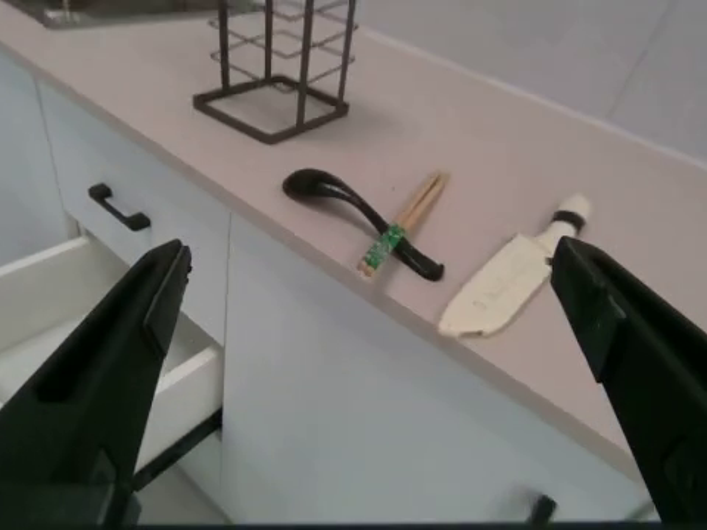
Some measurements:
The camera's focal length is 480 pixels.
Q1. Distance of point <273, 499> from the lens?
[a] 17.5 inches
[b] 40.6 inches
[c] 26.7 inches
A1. c

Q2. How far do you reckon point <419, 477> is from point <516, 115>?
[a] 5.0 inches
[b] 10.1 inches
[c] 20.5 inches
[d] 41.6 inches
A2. c

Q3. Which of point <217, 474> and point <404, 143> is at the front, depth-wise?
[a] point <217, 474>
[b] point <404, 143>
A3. b

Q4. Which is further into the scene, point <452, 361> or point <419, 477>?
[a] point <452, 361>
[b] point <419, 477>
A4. b

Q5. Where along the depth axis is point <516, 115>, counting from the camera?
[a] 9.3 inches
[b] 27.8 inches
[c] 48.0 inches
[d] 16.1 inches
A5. b

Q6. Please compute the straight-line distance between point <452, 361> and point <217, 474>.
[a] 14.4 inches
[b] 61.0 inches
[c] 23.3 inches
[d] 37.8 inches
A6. c

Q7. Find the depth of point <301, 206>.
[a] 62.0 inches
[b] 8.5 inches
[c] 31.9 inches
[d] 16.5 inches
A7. d

